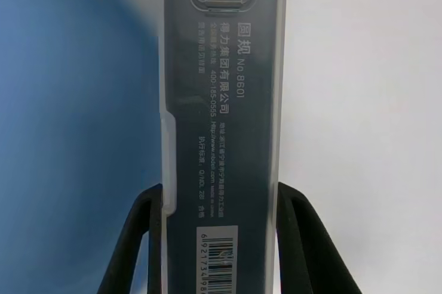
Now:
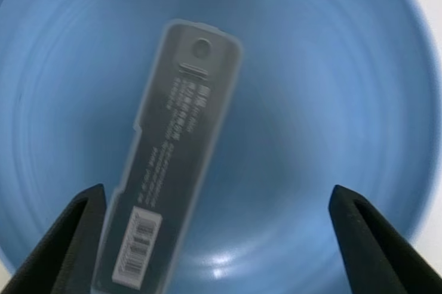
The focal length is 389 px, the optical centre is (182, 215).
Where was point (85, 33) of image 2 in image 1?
out of view
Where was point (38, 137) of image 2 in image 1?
out of view
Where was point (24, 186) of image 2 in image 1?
out of view
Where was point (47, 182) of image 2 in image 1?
out of view
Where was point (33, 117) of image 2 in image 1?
out of view
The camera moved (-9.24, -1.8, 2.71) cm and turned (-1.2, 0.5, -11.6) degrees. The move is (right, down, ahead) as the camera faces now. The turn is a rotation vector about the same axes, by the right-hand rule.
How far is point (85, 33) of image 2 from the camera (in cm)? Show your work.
Same point in image 1: out of view, so can't triangulate
Estimated depth ≈ 17.9 cm
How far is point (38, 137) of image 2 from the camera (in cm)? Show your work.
Same point in image 1: out of view, so can't triangulate
Estimated depth ≈ 18.4 cm
